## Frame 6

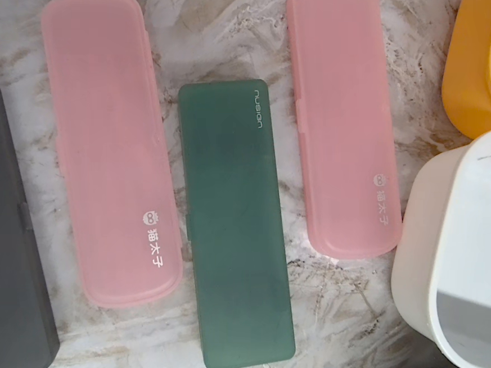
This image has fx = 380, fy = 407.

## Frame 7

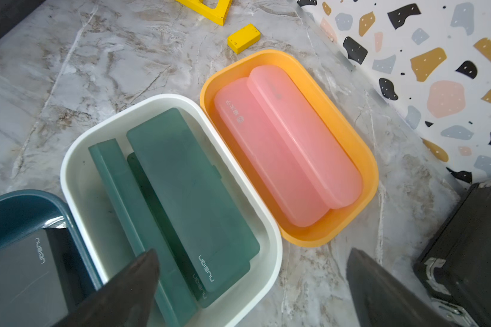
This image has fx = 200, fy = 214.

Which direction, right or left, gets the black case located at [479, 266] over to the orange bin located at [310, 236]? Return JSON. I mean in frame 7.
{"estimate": "left"}
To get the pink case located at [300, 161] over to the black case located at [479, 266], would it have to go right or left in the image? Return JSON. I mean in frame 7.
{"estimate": "right"}
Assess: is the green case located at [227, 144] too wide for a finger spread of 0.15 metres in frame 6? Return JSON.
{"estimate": false}
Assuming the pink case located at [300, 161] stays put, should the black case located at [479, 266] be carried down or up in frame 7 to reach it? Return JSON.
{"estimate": "up"}
